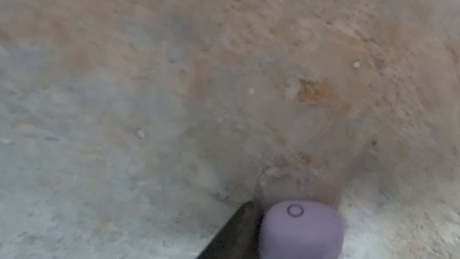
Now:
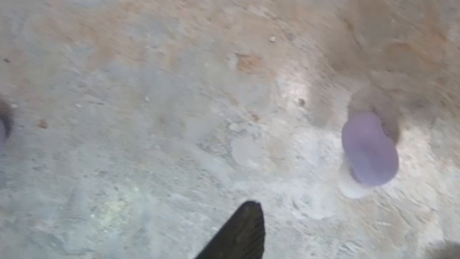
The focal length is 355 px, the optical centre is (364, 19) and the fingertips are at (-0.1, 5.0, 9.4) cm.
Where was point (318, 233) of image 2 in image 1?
out of view
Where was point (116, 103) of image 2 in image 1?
[81, 139]
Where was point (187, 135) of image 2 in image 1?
[198, 182]
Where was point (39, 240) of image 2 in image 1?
out of view
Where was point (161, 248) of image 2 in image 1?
out of view
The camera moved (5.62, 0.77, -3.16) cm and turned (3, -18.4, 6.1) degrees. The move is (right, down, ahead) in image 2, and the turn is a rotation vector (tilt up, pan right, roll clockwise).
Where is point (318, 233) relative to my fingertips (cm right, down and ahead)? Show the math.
In image 1: out of view, so can't triangulate
Depth by eye ≈ 13.2 cm
Right of the camera ≈ -1.7 cm
Down from the camera ≈ 7.4 cm
Offset = (right, down, depth) − fingertips = (-1.7, 7.4, 13.2) − (-0.1, 5.0, 9.4) = (-1.6, 2.4, 3.8) cm
Between the fingers? no
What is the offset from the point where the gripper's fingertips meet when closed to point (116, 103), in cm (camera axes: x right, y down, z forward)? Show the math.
In image 1: (81, 139)
Lens distortion: small
Corrected for the turn = (81, 139) rotated by (-3, 18.4, -6.1) degrees = (242, 158)
Disparity in x = 242 − 116 = 126 px
Pixels from centre = 242 − 364 = -122 px
Depth = (focal length × move right − pixels from centre × move ahead) / disparity = (355 × 5.62 − (-122) × (-3.16)) / 126 = (1995.1 − 385.52) / 126 = 1609.58 / 126 = 12.8 cm
Right of the camera ≈ -8.9 cm
Down from the camera ≈ 2.8 cm
Offset = (right, down, depth) − fingertips = (-8.9, 2.8, 12.8) − (-0.1, 5.0, 9.4) = (-8.8, -2.2, 3.4) cm
Between the fingers? no
